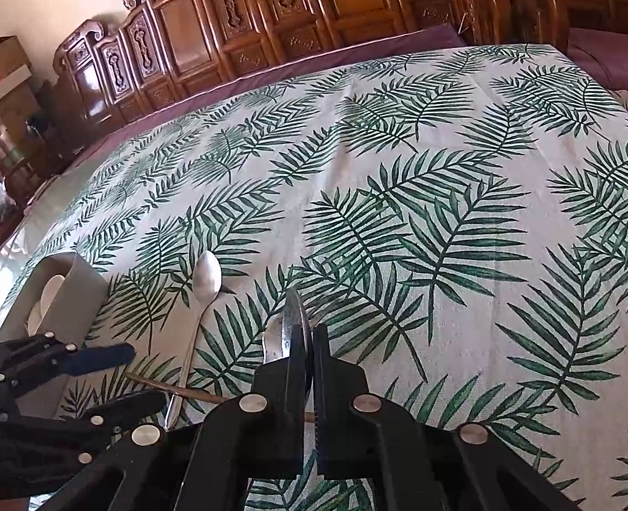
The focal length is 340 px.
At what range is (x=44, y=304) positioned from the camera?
0.301 metres

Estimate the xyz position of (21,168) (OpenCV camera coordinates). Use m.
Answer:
(-1.606, -0.474, 1.321)

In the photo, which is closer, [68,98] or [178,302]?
[178,302]

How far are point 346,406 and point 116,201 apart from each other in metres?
0.538

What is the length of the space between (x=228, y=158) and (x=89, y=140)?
69.87 inches

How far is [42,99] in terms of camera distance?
1443mm

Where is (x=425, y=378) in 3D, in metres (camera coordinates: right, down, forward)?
(0.060, 0.066, 0.169)

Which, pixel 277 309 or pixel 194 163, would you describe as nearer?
pixel 277 309

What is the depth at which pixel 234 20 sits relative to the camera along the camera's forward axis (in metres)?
1.061

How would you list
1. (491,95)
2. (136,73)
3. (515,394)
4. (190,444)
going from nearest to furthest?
1. (190,444)
2. (515,394)
3. (491,95)
4. (136,73)

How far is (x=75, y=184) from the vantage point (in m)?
0.699

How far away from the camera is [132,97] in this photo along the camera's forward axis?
1373mm

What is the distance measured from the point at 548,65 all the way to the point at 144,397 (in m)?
0.597

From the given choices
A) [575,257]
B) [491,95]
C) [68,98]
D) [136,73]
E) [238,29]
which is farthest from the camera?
[68,98]

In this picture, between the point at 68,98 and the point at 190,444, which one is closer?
the point at 190,444

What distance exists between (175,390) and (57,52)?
2.116 m

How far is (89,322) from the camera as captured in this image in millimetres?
290

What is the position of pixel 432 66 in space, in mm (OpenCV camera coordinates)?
(178, -279, 431)

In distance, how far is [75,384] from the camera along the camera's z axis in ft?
0.812

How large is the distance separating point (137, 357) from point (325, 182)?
0.228 m

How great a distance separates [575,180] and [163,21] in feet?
5.103

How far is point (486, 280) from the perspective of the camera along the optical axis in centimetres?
19.3

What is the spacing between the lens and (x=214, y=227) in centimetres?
32.2
